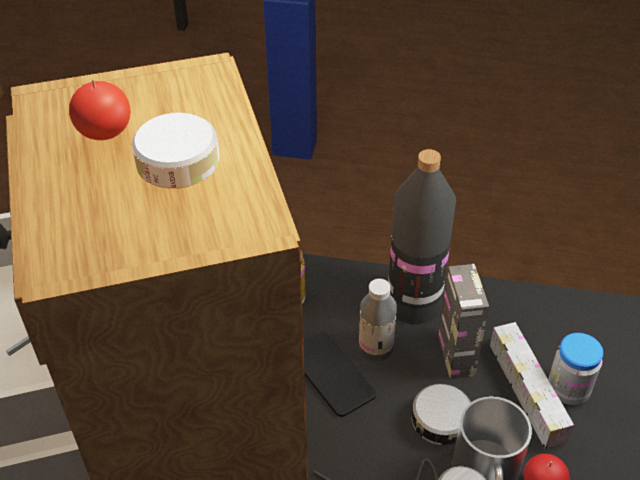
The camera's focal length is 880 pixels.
Looking through the camera, the bottle at pixel (x=421, y=241) is about 1.27 m away.
From the viewpoint of this photo, the can at pixel (x=175, y=150) is 0.86 m away.
Along the camera's viewing axis, the spot at pixel (x=495, y=90) is 3.23 m out.
